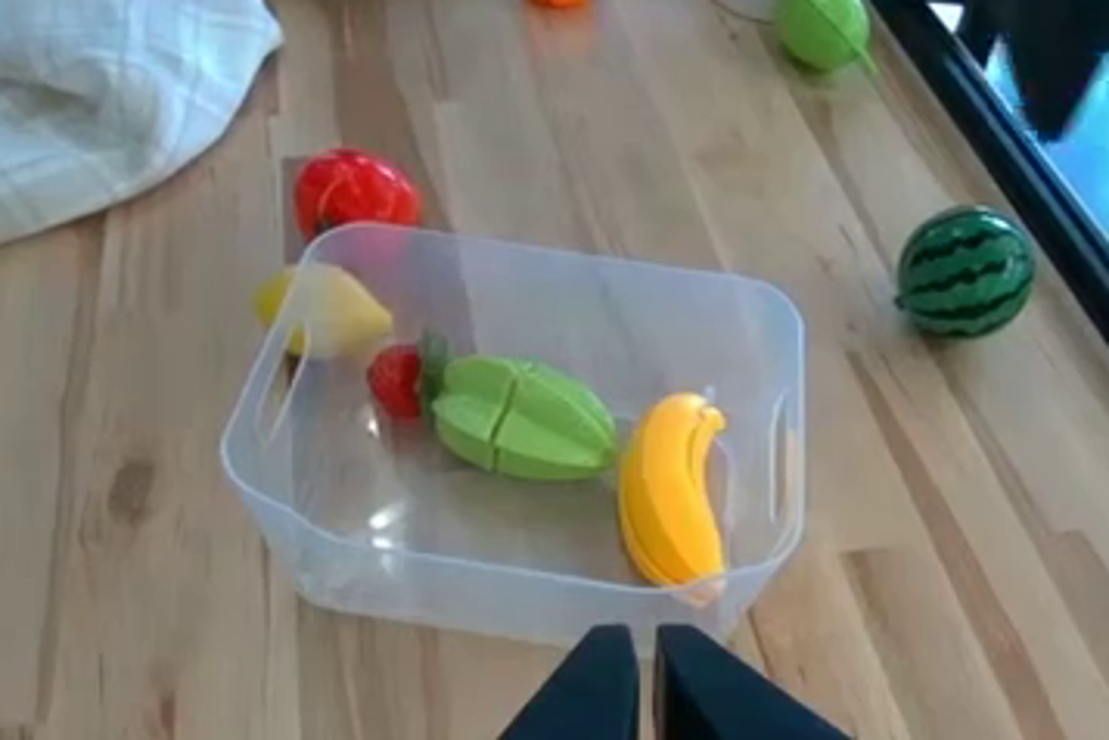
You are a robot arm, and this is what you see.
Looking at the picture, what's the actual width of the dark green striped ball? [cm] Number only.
6.0
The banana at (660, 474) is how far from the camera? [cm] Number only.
40.5
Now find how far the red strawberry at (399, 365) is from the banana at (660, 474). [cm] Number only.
12.9
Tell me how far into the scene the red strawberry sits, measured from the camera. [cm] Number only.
45.0
